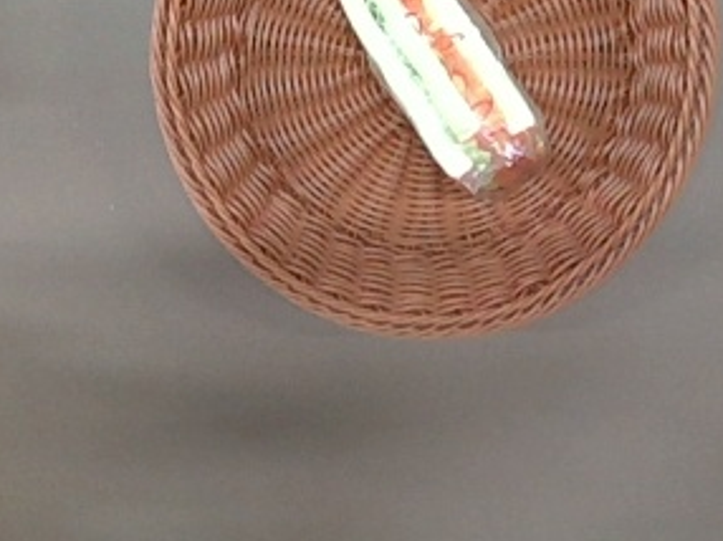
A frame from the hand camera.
Is distance camera to pixel [716, 175] smaller than 1000 millimeters? Yep.
How far into the scene is pixel [613, 34], counting from the camera? Tell me briefly. Roughly 542 millimeters from the viewpoint.
Pixel [554, 474] is it farther from camera than pixel [448, 87]? Yep.
Estimate the distance from the camera to pixel [213, 322]. Tell me briefly. Approximately 619 millimeters.
